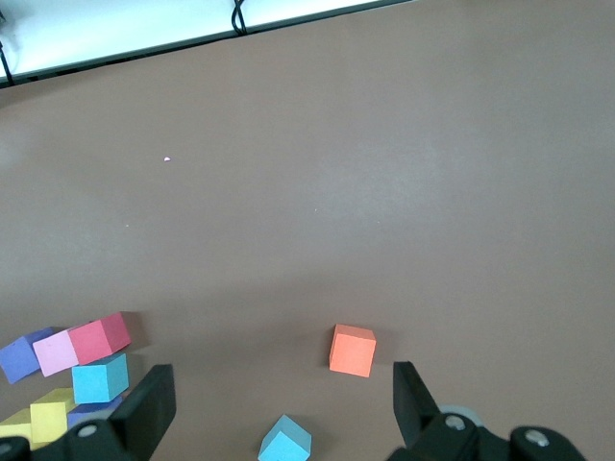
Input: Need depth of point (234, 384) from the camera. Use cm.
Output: 64.3 cm.
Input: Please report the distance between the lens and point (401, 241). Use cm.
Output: Roughly 62.4 cm from the viewpoint.
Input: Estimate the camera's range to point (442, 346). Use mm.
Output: Depth: 623 mm.
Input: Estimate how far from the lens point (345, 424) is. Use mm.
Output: Somewhere near 633 mm.
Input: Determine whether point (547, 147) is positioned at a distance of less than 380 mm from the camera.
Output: No
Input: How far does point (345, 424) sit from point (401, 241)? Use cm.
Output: Just about 32.7 cm.
